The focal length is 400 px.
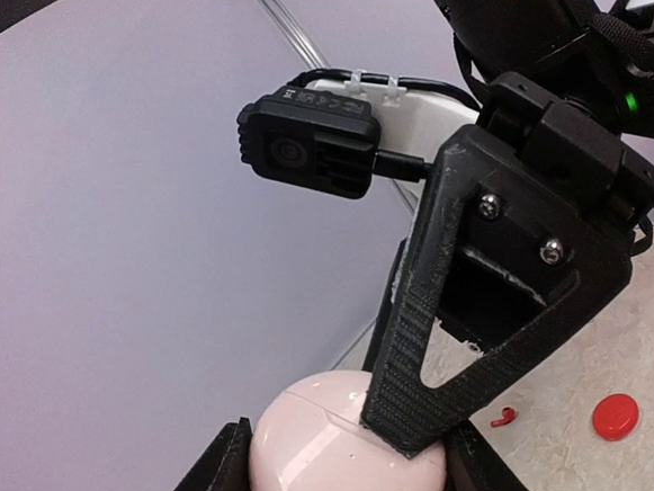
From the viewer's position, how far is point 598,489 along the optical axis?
250 millimetres

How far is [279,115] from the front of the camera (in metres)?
0.136

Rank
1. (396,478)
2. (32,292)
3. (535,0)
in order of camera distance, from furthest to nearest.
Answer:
1. (32,292)
2. (535,0)
3. (396,478)

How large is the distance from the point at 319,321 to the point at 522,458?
1.635 feet

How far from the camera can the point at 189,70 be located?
2.279ft

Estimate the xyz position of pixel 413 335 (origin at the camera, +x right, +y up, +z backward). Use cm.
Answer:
(2.0, -2.1, -8.9)

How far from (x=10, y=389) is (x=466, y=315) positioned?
2.321 ft

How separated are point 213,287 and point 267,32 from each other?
559 mm

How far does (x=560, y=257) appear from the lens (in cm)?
9.2

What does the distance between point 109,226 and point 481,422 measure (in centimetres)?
62.8

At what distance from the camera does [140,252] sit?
626mm

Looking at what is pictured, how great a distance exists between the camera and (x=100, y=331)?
57.7 cm

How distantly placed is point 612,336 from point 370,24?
0.663 meters

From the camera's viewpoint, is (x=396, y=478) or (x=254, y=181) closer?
(x=396, y=478)

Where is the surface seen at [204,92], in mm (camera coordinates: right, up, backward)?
(-239, 293, -707)

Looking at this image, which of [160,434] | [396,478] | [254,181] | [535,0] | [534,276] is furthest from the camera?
[254,181]

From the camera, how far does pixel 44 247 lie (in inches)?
21.37

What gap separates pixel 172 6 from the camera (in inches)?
26.78

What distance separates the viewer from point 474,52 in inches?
6.33

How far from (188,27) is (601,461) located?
0.944m

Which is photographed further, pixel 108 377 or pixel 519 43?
pixel 108 377

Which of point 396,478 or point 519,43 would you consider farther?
point 519,43

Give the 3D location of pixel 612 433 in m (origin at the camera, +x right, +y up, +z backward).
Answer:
(0.267, -0.178, -0.277)
